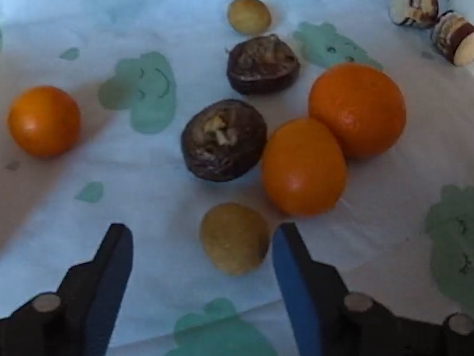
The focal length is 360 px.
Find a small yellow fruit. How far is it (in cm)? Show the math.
Pixel: (235, 233)
Edges: (220, 270), (246, 207)
Span in the image = √((246 - 220)² + (270 - 207)²) = 68 px
Physical span ≈ 2.5 cm
Distance = focal length × physical span / span in the image = 360 × 2.5 / 68 = 13.2 cm
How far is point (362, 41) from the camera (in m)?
0.231
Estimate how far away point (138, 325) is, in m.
0.120
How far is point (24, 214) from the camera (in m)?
0.151
